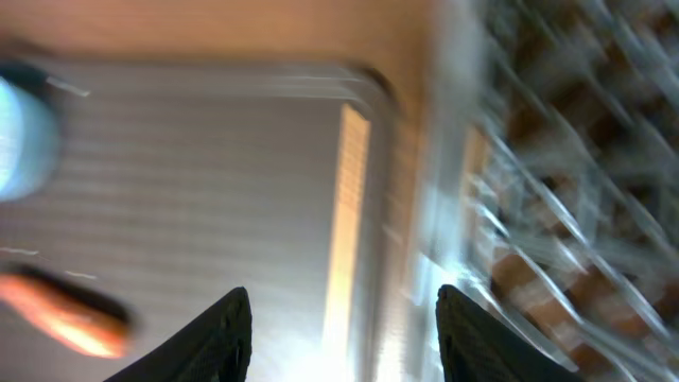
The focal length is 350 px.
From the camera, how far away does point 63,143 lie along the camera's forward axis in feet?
0.99

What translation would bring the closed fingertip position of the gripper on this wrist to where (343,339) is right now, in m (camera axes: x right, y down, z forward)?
(0.006, 0.082, 0.172)

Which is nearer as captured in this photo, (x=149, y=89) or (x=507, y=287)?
(x=507, y=287)

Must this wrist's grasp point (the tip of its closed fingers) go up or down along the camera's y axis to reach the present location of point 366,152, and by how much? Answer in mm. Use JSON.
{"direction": "up", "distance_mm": 64}

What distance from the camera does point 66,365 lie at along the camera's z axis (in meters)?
0.30

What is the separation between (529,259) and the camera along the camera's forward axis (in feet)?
0.81

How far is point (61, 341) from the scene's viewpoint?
29.8cm

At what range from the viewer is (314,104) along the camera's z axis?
0.28 m

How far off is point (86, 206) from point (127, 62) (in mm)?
131

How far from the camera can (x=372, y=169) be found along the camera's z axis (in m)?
0.27

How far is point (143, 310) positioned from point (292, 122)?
202 millimetres

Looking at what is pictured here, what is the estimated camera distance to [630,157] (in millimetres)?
234

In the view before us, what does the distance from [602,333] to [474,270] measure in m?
0.10

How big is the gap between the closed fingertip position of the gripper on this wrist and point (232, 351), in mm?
28

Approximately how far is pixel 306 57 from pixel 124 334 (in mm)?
273

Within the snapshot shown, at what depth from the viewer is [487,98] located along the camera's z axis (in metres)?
0.25

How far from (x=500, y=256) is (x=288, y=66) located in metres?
0.22

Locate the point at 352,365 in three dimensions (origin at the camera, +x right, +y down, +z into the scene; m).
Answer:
(0.013, 0.136, 0.265)

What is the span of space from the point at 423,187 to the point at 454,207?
0.03 metres

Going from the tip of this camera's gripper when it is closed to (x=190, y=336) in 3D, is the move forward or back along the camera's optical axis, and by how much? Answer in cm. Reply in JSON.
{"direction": "back", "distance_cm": 2.9}

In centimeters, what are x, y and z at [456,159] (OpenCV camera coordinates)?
(8.9, -2.2, 25.4)

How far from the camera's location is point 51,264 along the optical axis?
0.987 feet

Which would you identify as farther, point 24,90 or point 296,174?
point 24,90

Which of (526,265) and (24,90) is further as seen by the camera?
(24,90)

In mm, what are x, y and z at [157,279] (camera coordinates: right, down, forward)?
(-150, 76, 288)
